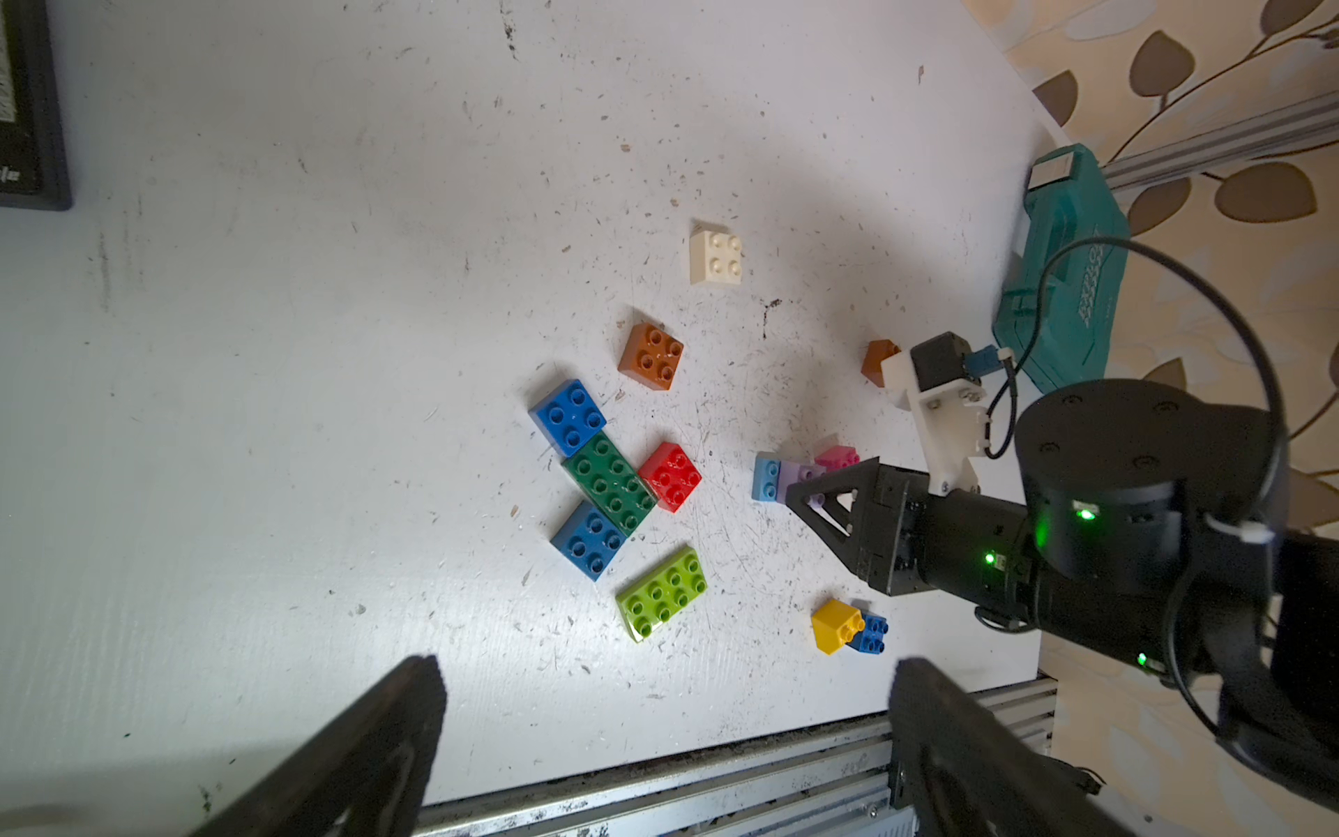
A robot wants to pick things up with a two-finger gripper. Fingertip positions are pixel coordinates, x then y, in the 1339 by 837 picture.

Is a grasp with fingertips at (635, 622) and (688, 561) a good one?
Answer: No

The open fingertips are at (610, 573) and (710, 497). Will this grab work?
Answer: No

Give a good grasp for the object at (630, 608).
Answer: [[649, 557], [674, 624]]

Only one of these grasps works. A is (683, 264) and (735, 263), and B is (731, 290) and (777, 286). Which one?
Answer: A

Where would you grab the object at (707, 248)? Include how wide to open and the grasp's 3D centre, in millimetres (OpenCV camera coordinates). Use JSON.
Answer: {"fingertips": [[674, 259], [745, 269]], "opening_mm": 63, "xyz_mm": [32, -103, 334]}

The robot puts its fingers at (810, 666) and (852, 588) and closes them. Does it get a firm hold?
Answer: Yes

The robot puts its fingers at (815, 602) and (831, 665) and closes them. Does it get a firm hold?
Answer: Yes

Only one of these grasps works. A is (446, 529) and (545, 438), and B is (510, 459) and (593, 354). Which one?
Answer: B

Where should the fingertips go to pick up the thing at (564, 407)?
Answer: [[529, 448], [598, 389]]

